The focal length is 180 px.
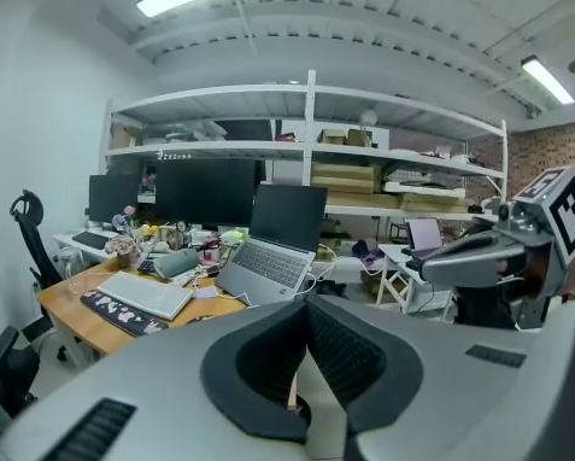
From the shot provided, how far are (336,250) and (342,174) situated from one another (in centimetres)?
65.7

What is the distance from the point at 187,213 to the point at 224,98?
0.960m

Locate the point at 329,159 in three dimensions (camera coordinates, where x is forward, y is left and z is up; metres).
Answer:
(1.430, -0.352, 0.593)

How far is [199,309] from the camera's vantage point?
563 millimetres

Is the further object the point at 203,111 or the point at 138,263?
the point at 203,111

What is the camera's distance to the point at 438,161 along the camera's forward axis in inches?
41.09

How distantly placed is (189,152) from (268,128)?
2732mm

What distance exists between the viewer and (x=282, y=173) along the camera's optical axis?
2.888 metres

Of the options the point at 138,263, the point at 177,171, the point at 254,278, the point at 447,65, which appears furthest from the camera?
the point at 447,65

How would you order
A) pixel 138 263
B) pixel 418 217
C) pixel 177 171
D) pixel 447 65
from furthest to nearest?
pixel 447 65 > pixel 418 217 > pixel 177 171 > pixel 138 263

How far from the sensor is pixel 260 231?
2.575ft

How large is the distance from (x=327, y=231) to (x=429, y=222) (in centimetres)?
80.5

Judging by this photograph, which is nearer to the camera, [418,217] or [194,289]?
[194,289]

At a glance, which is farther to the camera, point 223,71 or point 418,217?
point 223,71

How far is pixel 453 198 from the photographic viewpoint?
1.107 metres

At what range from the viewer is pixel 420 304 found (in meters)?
1.370

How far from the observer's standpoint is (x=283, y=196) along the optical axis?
73.4cm

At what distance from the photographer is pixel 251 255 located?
73.6 centimetres

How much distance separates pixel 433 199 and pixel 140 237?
1.941 meters

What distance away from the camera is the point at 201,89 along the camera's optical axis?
108.1 cm

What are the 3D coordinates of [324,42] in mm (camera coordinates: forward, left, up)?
(1396, -377, 2092)

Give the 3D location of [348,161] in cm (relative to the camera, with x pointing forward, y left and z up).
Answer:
(137.7, -50.4, 56.9)

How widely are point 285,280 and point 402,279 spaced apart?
1.175 meters
